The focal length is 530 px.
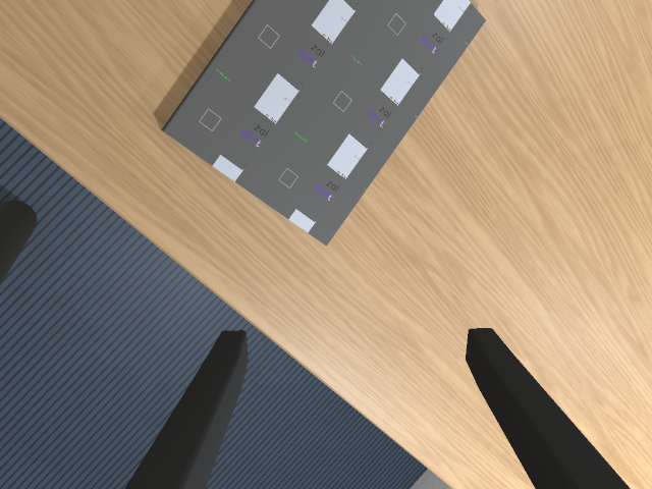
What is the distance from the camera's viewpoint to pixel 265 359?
5.050 feet

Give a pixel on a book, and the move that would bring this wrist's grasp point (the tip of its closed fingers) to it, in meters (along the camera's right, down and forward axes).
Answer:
(319, 97), offset (-0.016, -0.152, 0.248)

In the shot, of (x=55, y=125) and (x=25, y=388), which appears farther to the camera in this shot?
(x=25, y=388)

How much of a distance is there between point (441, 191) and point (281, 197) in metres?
0.161

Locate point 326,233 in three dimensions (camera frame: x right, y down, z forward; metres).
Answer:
(0.000, -0.009, 0.458)

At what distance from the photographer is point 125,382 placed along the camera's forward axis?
4.621 ft

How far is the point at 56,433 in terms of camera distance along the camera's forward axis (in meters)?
1.378

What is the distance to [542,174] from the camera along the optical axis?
539 millimetres

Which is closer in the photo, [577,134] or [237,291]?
[237,291]

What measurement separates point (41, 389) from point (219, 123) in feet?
4.002

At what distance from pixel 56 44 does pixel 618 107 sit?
0.526m

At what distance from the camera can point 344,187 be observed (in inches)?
17.83

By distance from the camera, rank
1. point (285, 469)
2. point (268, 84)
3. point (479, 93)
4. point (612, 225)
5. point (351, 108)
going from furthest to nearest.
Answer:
1. point (285, 469)
2. point (612, 225)
3. point (479, 93)
4. point (351, 108)
5. point (268, 84)

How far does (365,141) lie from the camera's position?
0.448 m

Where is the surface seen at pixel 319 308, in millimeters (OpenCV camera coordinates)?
(-6, 59, 487)

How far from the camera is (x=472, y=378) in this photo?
57.7 cm

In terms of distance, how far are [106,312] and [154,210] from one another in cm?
104.2

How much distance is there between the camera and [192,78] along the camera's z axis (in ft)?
1.304
